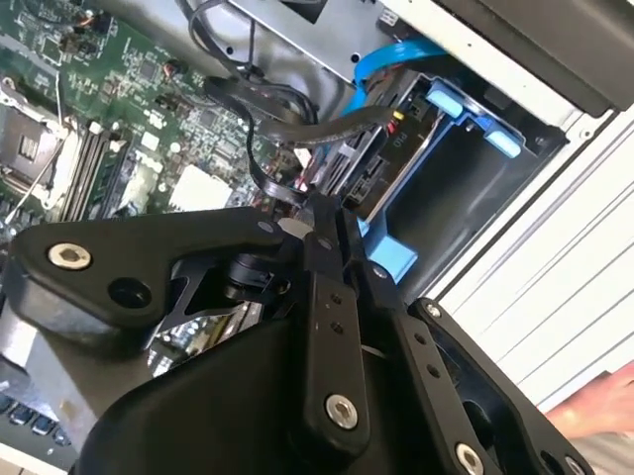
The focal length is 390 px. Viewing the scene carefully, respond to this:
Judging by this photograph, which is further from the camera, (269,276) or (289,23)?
(289,23)

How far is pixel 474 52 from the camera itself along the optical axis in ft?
0.496

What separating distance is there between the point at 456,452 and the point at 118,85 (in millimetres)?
355

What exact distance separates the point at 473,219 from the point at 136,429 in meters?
0.190

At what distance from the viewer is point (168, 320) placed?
9.2 cm

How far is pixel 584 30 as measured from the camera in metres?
0.144

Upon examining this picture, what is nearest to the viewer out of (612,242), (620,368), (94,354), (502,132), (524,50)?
(94,354)

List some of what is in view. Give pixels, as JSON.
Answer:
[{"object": "thin black wire", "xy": [260, 173]}]

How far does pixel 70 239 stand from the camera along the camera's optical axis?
0.242 ft

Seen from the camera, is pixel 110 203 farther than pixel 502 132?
Yes

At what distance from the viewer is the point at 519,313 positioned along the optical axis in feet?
1.261

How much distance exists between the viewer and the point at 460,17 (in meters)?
0.147

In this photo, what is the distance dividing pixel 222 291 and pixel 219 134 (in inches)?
9.81

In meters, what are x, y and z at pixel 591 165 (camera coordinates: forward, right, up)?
(0.317, 0.226, 0.057)

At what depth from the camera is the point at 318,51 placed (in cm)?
22.2

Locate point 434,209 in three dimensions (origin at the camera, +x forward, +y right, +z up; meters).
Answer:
(0.260, 0.079, 0.018)

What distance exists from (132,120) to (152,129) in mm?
18

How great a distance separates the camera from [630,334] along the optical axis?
1.247ft
